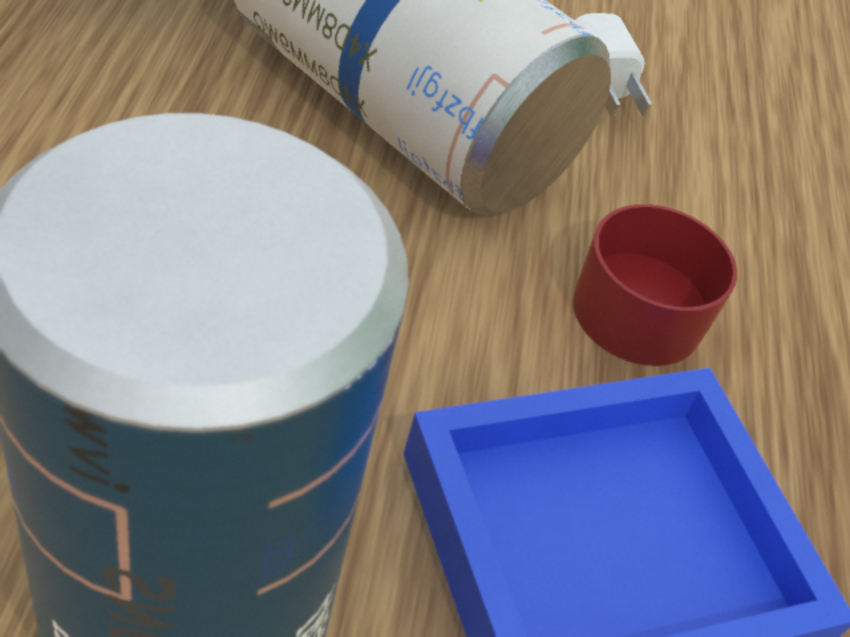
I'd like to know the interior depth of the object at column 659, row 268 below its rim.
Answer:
2 centimeters
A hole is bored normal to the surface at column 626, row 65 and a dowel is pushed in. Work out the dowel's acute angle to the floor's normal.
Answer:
89 deg
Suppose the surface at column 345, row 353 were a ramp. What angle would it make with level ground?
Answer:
45 deg
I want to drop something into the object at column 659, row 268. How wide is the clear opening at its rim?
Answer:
4 centimeters
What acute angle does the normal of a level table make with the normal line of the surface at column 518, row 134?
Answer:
90 deg
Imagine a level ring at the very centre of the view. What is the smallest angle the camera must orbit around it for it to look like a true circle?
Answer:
42 deg
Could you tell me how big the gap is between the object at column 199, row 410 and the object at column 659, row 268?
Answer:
11 centimeters
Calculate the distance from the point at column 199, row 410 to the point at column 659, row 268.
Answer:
23 centimeters
